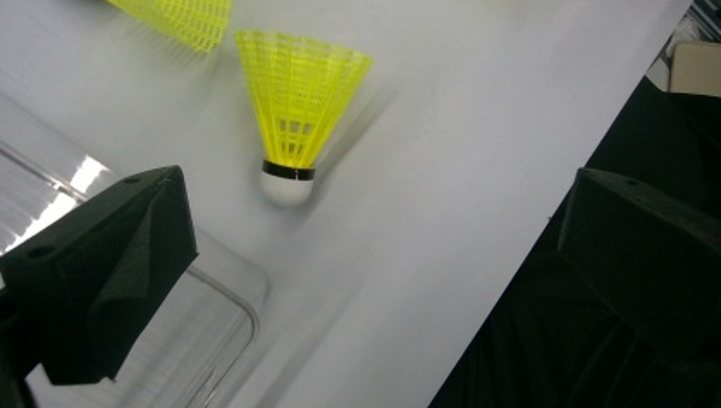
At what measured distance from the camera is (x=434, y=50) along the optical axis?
0.720 ft

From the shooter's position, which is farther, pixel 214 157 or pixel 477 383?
pixel 477 383

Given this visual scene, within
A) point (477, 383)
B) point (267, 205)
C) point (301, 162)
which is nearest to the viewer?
point (301, 162)

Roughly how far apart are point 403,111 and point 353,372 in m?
0.152

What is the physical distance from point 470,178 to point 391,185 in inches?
1.95

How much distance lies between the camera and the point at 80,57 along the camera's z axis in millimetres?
184

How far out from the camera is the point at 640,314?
2.71 inches

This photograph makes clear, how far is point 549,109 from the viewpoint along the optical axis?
0.769 ft

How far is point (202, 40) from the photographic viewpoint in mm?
188

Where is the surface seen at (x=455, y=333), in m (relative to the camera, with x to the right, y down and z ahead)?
(0.057, 0.077, 0.223)

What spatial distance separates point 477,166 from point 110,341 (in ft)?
0.668

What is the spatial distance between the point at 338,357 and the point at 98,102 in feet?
0.600

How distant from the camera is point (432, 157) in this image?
0.220 metres

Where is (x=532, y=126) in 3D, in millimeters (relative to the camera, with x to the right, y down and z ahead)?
(108, -48, 232)

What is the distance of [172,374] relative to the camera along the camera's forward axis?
19.3cm

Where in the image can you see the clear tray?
(212, 307)

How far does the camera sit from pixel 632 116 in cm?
27.5
